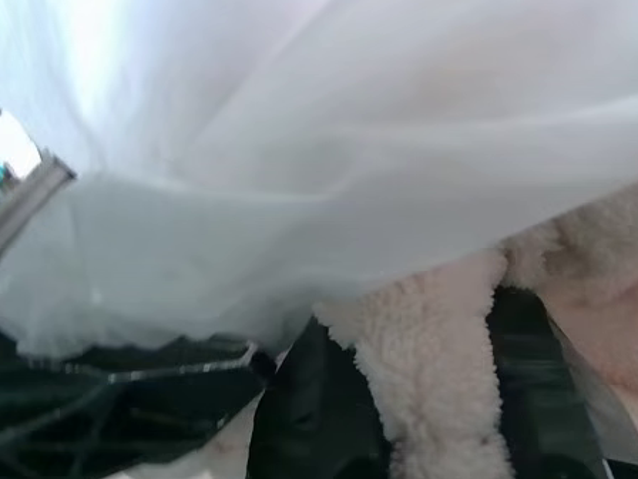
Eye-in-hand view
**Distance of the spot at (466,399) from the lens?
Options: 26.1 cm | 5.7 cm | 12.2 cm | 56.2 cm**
5.7 cm

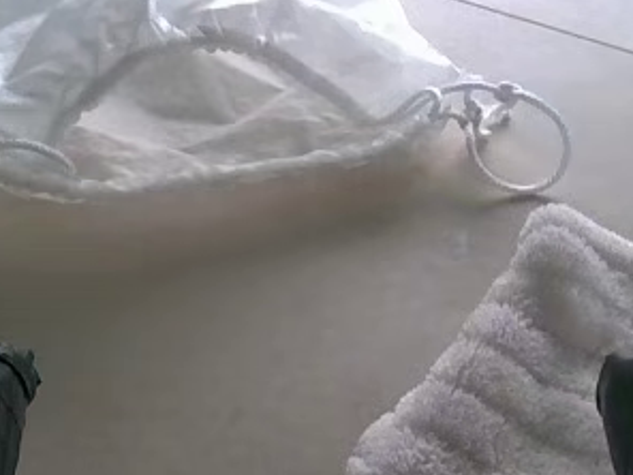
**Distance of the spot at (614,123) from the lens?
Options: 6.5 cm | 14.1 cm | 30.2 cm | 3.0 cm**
30.2 cm

